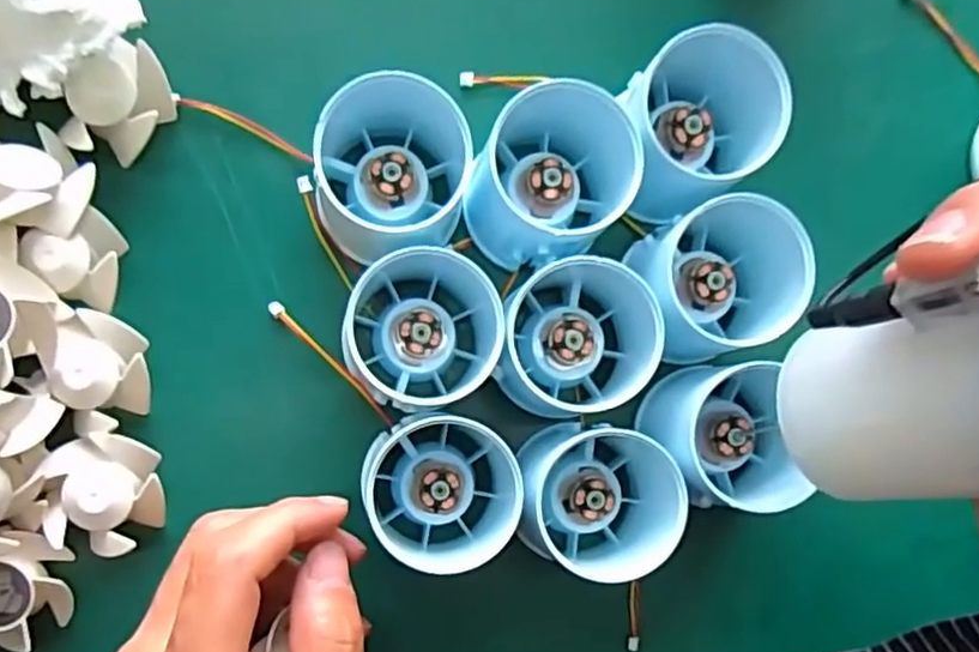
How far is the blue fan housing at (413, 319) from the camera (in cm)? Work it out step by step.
Endpoints: (422, 246), (422, 410)
Real size ≈ 5.8 cm
Size in pixels = 410 - 246 = 164 px
Focal length ≈ 770 px
Distance = focal length × real size / size in pixels = 770 × 5.8 / 164 = 27.2 cm
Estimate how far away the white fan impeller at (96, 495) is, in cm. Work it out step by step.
Endpoints: (45, 494), (164, 494)
Real size ≈ 4.3 cm
Size in pixels = 164 - 45 = 119 px
Distance = focal length × real size / size in pixels = 770 × 4.3 / 119 = 27.8 cm
